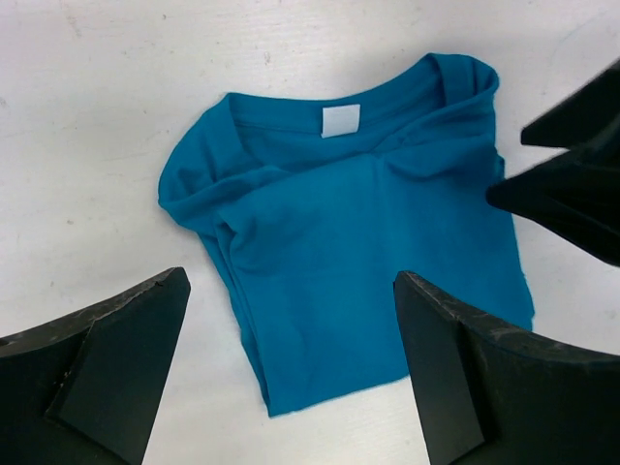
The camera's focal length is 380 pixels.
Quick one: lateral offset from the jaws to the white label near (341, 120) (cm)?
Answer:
right by 3.1 centimetres
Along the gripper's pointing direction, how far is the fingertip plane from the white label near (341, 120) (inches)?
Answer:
5.7 inches
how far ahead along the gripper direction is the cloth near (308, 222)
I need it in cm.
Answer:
8.0 centimetres
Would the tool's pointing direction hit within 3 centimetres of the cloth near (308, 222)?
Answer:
no
